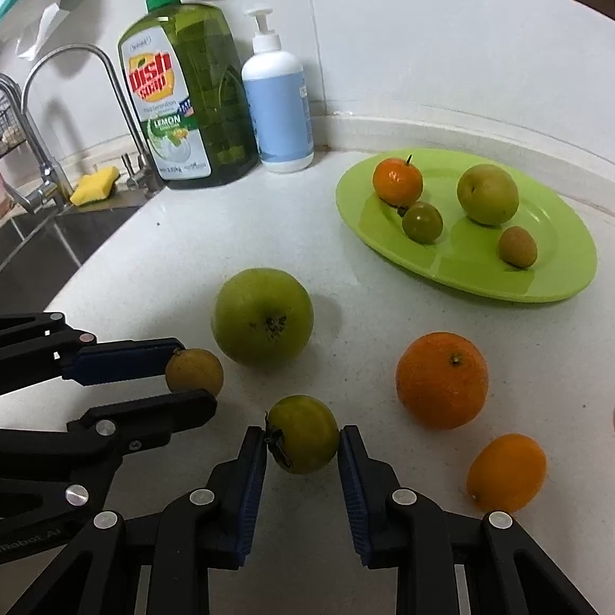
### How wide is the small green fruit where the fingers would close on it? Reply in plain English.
The physical width of the small green fruit comes out to 2.5 centimeters.

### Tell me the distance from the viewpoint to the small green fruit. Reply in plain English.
From the viewpoint of this photo, the small green fruit is 10.7 centimeters away.

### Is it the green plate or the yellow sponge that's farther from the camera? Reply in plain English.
In this photo, of the green plate and the yellow sponge, the more distant one is the yellow sponge.

